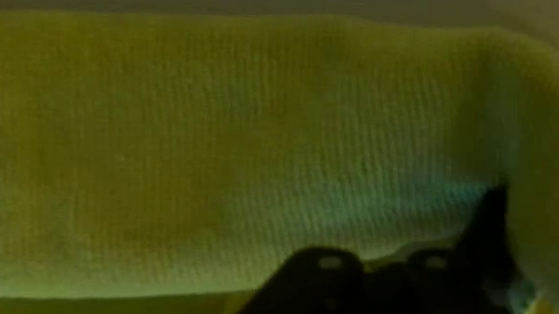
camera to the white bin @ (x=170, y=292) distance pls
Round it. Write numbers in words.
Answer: Not in view.
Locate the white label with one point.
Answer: Not in the image.
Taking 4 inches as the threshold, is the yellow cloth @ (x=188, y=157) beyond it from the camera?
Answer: Yes.
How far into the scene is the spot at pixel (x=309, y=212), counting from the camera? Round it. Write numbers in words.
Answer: Six inches.
